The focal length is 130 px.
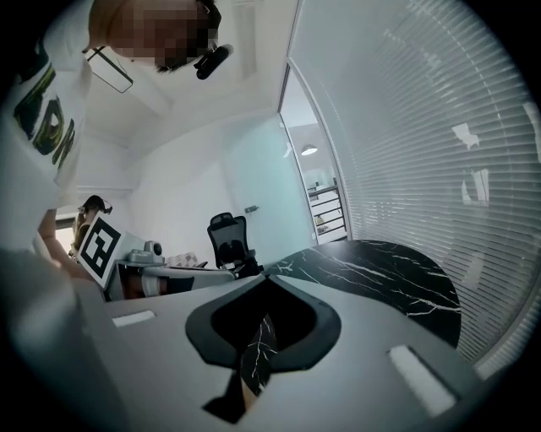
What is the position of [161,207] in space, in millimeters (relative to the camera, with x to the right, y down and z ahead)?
(-1788, -92, 1719)

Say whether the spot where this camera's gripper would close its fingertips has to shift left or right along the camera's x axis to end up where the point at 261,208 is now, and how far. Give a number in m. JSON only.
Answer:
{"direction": "left", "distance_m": 0.111}

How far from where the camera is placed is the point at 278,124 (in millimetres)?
1685

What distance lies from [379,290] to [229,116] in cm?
240.4

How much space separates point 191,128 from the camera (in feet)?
5.29

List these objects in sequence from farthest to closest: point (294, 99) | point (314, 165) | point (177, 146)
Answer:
point (314, 165)
point (177, 146)
point (294, 99)

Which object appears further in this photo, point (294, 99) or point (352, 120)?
point (294, 99)

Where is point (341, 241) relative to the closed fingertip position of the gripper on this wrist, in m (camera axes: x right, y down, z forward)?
(0.440, 0.117, 0.595)

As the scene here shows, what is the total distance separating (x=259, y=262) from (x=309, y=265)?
1.34 meters

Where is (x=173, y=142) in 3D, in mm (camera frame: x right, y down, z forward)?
(-1602, -1192, 1658)

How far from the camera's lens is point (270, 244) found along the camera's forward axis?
70.75 inches

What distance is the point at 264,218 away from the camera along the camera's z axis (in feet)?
5.82

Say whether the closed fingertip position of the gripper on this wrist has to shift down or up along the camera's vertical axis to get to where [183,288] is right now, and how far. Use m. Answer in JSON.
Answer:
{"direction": "down", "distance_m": 0.022}

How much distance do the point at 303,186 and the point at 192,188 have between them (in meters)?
1.65

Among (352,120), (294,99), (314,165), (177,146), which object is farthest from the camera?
(314,165)

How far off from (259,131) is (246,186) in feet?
2.79

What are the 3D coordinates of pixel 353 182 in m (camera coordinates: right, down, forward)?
(0.557, -0.207, 0.750)

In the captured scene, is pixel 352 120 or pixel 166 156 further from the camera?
pixel 166 156

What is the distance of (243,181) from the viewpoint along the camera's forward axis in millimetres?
1734

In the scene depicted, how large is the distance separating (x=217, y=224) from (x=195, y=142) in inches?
53.79

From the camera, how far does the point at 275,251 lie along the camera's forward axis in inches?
71.13

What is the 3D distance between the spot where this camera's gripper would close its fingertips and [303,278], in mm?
501

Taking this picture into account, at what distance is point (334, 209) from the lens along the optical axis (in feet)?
6.91

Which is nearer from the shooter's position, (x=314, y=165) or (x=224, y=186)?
(x=224, y=186)

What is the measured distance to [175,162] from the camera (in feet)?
5.52

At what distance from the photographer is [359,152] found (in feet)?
2.00

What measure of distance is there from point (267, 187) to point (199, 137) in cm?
136.2
